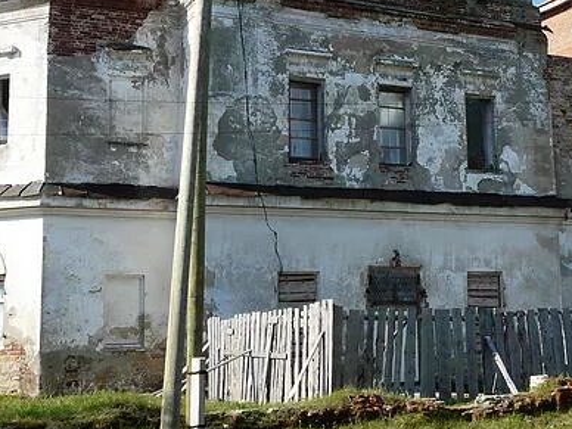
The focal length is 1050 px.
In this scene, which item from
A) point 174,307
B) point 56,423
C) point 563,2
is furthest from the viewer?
point 563,2

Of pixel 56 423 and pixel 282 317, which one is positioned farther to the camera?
pixel 282 317

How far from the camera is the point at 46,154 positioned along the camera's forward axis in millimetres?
19024

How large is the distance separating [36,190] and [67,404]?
5.31 meters

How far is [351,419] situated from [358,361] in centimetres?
139

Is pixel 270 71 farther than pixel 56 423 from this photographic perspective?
Yes

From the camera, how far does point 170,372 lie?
31.8 feet

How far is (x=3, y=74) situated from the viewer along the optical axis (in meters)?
19.9

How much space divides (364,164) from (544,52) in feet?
18.5

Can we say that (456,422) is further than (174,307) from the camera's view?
Yes

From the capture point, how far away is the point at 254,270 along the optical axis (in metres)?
19.7

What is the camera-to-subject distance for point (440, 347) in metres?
15.4

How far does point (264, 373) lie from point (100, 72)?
696 cm

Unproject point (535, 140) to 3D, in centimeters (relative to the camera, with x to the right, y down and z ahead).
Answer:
(555, -163, 2283)

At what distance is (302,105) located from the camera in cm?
2102

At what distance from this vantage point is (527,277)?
72.6 feet

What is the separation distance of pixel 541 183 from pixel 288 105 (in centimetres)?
615

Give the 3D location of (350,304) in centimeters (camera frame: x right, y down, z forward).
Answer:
(126, 176, 2055)

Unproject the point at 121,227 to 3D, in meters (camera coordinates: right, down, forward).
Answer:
(-2.93, 0.23, 19.16)

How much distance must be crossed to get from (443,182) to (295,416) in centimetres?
936

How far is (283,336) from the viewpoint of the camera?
15613mm

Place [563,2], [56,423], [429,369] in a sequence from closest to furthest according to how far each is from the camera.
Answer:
[56,423] → [429,369] → [563,2]

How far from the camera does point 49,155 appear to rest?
62.5 feet
